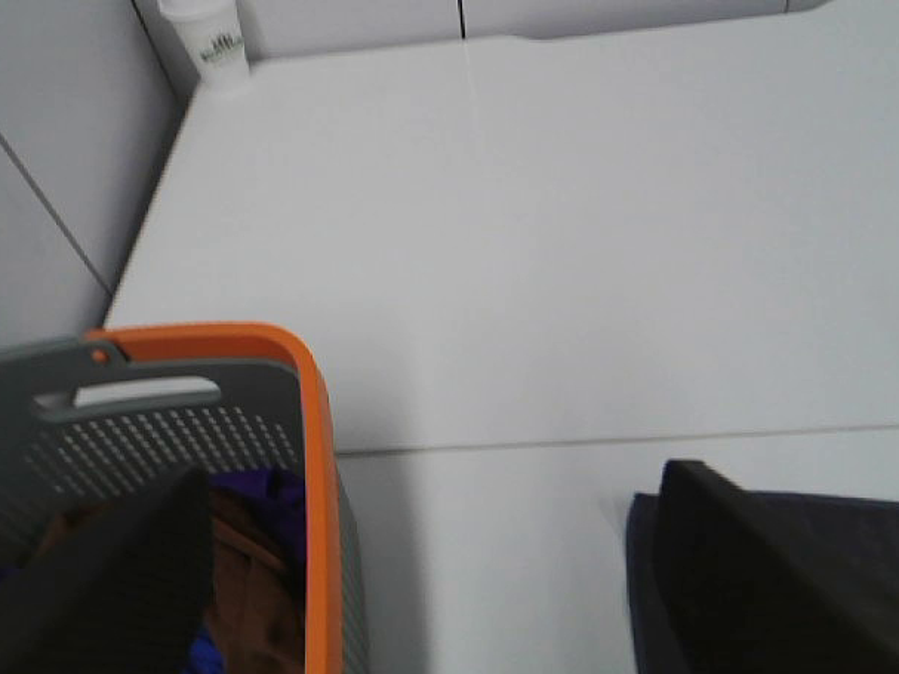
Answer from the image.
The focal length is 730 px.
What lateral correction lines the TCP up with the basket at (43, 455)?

24.7 centimetres left to line up with the basket at (43, 455).

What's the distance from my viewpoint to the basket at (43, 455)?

Close to 47.9 centimetres.

